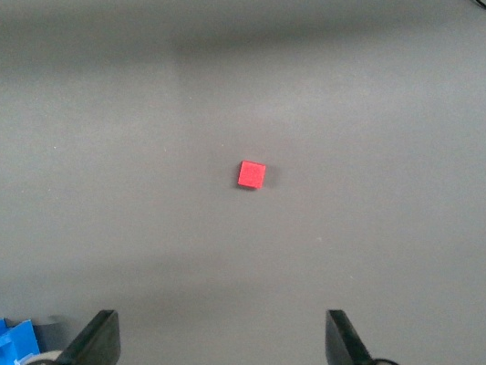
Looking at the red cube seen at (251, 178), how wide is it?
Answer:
1.5 in
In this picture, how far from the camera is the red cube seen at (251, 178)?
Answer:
21.6 in
